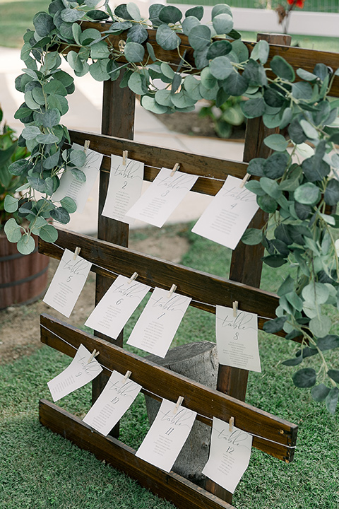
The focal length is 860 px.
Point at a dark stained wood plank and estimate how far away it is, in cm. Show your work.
Pixel: (178, 387)
Endpoints: (40, 321), (294, 444)
Span in the image = sqrt((294 - 40)**2 + (444 - 321)**2) = 282 px
True span ~ 83.5 cm
Depth = focal length * true span / span in the image = 860 * 83.5 / 282 = 254.6 cm
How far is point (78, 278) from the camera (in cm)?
272.0
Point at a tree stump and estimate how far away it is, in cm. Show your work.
Pixel: (203, 374)
Endpoints: (190, 343), (193, 481)
Span in the image = sqrt((193 - 190)**2 + (481 - 343)**2) = 138 px
True span ~ 45.5 cm
Depth = focal length * true span / span in the image = 860 * 45.5 / 138 = 283.6 cm
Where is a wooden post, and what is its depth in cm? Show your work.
Pixel: (248, 256)
Endpoints: (220, 496), (273, 37)
Span in the image = sqrt((273 - 220)**2 + (496 - 37)**2) = 462 px
True span ~ 127.5 cm
Depth = focal length * true span / span in the image = 860 * 127.5 / 462 = 237.3 cm
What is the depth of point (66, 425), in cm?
303.6
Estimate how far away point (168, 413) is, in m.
2.586
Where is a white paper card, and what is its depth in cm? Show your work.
Pixel: (227, 214)
Endpoints: (212, 240), (244, 187)
Span in the image = sqrt((244 - 212)**2 + (240 - 187)**2) = 62 px
True span ~ 16.3 cm
Depth = focal length * true span / span in the image = 860 * 16.3 / 62 = 226.1 cm
